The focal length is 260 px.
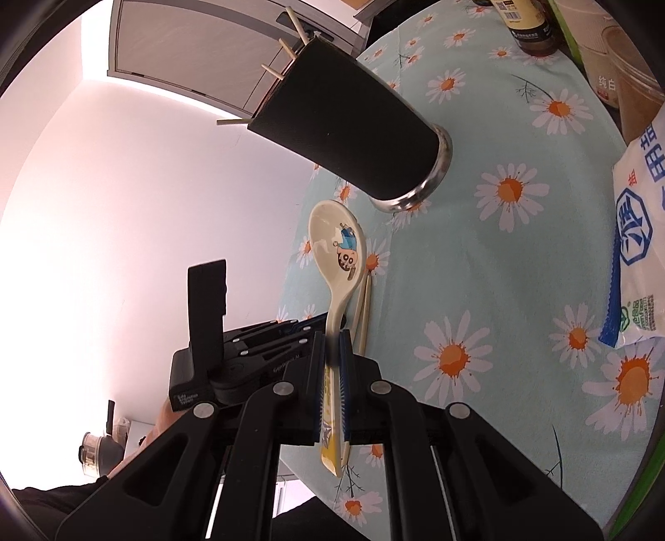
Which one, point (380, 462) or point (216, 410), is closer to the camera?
point (216, 410)

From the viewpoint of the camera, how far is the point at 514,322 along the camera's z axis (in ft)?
0.425

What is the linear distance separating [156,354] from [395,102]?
146.7cm

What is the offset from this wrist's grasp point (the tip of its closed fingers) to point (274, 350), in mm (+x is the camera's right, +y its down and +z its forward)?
(-45, 22, 64)

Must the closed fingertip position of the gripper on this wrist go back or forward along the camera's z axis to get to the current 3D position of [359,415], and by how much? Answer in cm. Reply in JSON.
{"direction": "back", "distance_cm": 5.9}

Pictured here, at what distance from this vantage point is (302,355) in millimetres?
192

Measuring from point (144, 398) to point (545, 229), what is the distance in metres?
1.635

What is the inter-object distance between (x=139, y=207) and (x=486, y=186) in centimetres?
149.7

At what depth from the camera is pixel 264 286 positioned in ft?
4.911

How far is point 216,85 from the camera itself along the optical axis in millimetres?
1084

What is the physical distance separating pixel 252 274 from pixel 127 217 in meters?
0.822

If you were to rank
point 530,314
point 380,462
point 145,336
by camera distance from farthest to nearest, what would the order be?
point 145,336
point 380,462
point 530,314

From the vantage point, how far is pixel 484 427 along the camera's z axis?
0.180 ft

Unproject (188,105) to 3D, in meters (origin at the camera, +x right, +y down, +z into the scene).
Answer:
(-0.909, -1.101, 1.184)

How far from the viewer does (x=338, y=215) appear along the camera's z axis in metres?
0.122

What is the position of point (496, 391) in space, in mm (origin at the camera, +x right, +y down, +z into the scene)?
(106, 73, 125)

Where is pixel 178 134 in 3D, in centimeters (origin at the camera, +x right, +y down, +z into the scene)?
(-91.8, -86.2, 117.1)

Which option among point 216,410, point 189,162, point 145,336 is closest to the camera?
point 216,410

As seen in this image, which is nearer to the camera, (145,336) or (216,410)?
(216,410)

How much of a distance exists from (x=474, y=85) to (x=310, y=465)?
47.1cm

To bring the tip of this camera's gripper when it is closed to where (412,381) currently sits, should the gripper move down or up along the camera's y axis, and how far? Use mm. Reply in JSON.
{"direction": "down", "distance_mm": 45}

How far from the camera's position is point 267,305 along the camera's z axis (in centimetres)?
150.5

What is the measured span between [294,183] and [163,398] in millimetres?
1576

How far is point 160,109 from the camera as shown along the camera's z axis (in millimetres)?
1077

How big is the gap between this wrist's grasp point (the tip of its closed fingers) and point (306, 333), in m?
0.099

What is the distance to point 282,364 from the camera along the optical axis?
18.1 cm

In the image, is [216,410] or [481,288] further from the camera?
[481,288]
